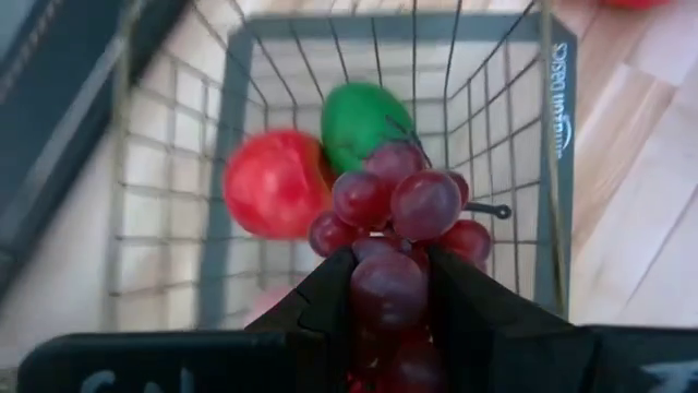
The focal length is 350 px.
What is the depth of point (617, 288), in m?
0.255
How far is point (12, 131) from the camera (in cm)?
33.9
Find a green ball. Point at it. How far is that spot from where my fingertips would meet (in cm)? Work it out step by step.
Where the fingertips would meet: at (384, 261), depth ≈ 11.0 cm
Green ball: at (366, 120), depth ≈ 22.1 cm
Forward = object depth - fingertip depth = 22.1 - 11.0 = 11.1 cm
Right of the fingertips ≈ -0.1 cm
Down from the fingertips ≈ -6.8 cm
Distance = √(forward² + right² + down²) = √(11.1² + (-0.1)² + (-6.8)²) = 13.0 cm
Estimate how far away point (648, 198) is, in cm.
25.7
